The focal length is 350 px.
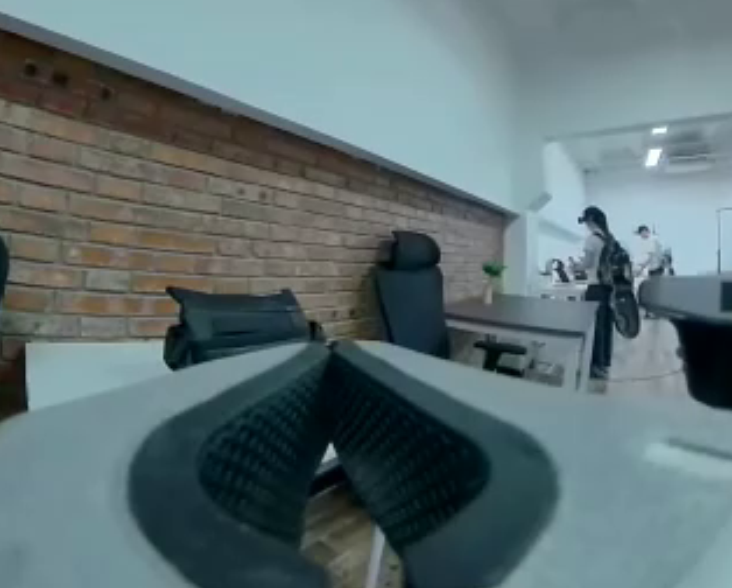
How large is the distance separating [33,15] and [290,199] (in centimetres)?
90.3

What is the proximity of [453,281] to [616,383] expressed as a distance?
2.25 metres

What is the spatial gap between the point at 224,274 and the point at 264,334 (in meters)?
0.39

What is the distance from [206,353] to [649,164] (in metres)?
6.91

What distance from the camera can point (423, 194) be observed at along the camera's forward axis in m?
1.81

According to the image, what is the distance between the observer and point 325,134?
1040 millimetres

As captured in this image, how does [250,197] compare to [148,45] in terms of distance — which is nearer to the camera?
[148,45]

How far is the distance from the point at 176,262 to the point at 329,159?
0.69 m

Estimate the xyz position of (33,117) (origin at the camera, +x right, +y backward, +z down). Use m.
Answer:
(-0.752, -0.520, -0.336)

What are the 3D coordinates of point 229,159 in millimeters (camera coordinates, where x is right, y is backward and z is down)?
(-410, -942, -385)

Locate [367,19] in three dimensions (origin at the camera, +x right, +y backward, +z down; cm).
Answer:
(2.6, -110.9, -107.3)

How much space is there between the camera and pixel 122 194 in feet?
2.40

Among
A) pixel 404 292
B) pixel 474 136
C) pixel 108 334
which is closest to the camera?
pixel 108 334

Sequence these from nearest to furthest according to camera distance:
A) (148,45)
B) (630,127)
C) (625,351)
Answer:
(148,45)
(630,127)
(625,351)

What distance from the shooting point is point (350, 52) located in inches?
41.97

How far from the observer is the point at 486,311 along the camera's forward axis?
6.422ft

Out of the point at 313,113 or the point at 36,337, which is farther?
the point at 313,113

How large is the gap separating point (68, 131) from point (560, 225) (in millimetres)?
4943

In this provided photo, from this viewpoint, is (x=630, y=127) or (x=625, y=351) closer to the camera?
(x=630, y=127)

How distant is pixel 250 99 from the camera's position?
2.640ft

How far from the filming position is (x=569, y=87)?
2490 millimetres

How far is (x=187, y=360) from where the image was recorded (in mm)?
591

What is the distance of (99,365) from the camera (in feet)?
2.24
